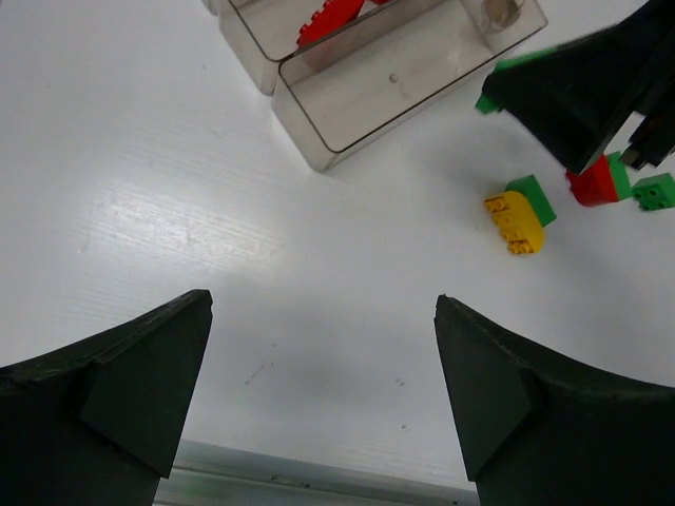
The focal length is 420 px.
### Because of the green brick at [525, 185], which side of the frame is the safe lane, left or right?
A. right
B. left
B.

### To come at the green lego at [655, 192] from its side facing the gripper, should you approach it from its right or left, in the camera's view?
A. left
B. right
A.

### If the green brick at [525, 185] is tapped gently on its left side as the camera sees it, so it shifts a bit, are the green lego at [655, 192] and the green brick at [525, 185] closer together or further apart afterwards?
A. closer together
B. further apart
A.

